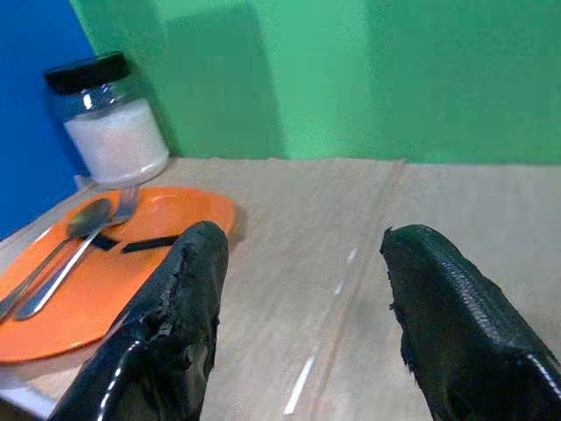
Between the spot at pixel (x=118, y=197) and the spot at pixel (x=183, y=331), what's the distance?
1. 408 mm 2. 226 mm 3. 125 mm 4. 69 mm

1

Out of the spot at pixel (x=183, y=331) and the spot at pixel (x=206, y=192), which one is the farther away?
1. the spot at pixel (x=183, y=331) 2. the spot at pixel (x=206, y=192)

2

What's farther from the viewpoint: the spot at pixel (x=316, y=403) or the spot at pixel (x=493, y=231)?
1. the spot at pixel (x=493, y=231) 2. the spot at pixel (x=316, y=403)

1

